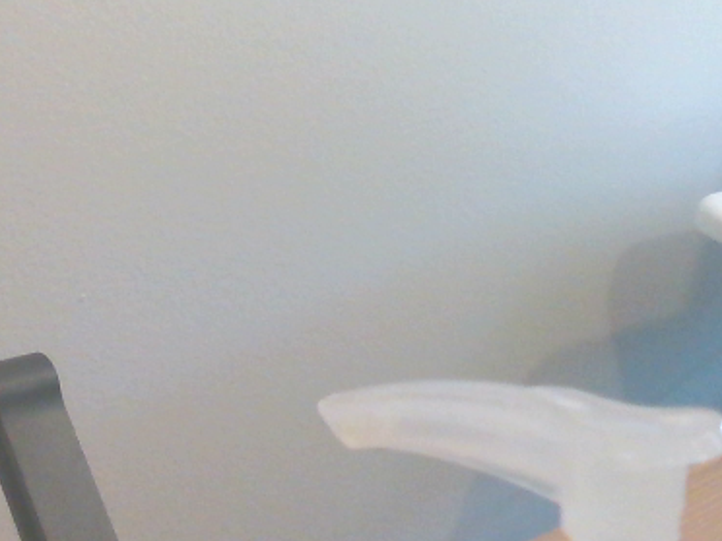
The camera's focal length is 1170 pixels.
what depth is pixel (140, 28) at
[cm] -> 59.6 centimetres from the camera.
Determine whether pixel (119, 95) is located at a distance greater than 100 centimetres from the camera. (Y/N) -> N
From the camera, how far is pixel (20, 189) (cm)? -> Around 58.5 centimetres.
Depth to pixel (445, 510), please. [cm] -> 95.4 centimetres.
Estimate how far from the lens pixel (117, 20) is. [cm] -> 58.6 centimetres, roughly.
i need the depth for pixel (689, 163)
[cm] -> 101.8 centimetres.
Estimate how far from the lens pixel (74, 410) is. [cm] -> 65.9 centimetres, roughly.
How far are pixel (119, 95) and pixel (689, 163) from each other (cm)? -> That's roughly 58.3 centimetres.
